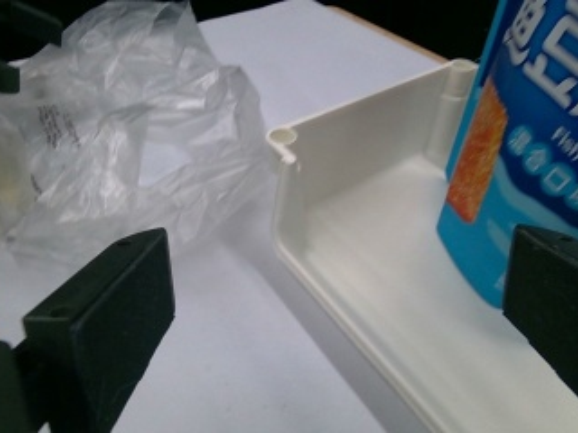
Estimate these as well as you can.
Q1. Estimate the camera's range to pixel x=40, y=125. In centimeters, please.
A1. 36.6cm.

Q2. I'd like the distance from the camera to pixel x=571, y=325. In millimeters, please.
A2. 74mm.

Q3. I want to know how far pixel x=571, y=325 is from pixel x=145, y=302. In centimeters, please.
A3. 8.4cm.

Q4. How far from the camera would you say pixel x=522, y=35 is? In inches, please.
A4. 7.8in.

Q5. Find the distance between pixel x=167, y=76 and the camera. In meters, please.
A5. 0.395m.

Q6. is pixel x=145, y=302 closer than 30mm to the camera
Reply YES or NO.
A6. NO.

